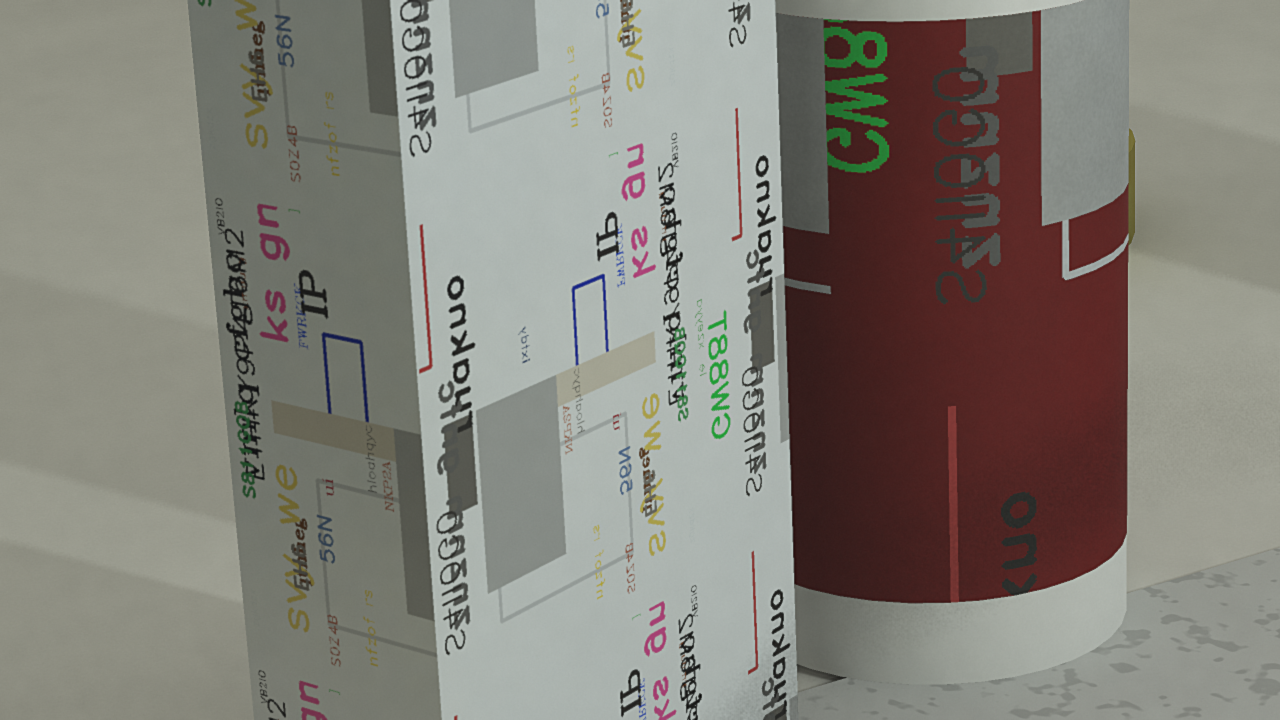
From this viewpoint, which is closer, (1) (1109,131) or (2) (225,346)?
(2) (225,346)

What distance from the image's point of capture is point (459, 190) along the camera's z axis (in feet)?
1.38

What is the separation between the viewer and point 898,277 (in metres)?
0.51

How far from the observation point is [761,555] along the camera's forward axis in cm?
49.4

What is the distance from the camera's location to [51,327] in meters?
0.75

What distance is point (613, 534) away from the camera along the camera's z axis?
0.46 m

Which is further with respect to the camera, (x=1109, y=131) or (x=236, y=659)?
(x=236, y=659)

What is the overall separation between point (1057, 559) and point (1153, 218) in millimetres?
284

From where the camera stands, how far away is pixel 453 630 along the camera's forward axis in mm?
435

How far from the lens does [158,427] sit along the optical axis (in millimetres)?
680

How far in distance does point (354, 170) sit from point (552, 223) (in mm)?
34

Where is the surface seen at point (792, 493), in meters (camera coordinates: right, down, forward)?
(0.026, 0.023, 0.532)

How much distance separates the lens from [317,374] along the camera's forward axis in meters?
0.43

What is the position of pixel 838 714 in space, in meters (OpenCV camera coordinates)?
(0.033, 0.059, 0.522)

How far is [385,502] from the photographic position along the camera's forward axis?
0.43 metres

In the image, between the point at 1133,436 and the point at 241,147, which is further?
the point at 1133,436

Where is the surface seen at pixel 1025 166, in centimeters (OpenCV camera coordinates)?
(6.2, -3.1, 50.6)

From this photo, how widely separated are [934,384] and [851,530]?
0.100 feet

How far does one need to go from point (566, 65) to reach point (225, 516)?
21.8cm

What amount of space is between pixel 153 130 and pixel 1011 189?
0.48 m

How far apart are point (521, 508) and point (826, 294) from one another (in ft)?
0.30

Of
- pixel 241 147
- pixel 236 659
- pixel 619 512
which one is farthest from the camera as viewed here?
pixel 236 659

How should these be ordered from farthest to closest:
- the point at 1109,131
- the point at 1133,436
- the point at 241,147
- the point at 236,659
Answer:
the point at 1133,436 → the point at 236,659 → the point at 1109,131 → the point at 241,147
